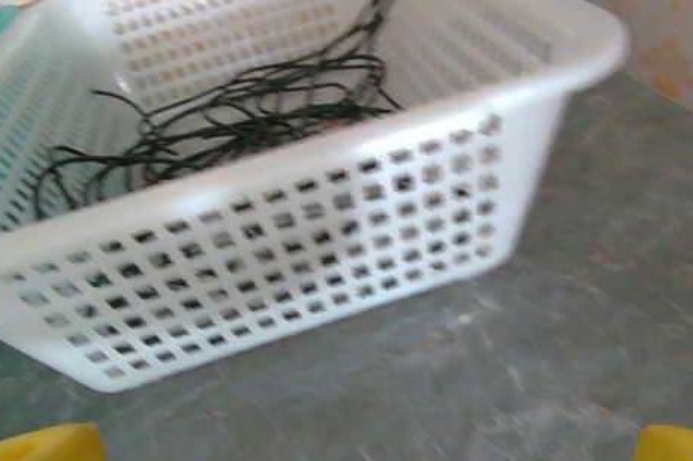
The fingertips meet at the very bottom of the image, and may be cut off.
Sideways adjustment for the white basket at (147, 285)? A rough figure will do. Don't use digits.
left: seven centimetres
Robot, how far forward along the approach axis is the white basket at (147, 285) from your fingertips? A rough figure will do. Don't use digits.
ten centimetres
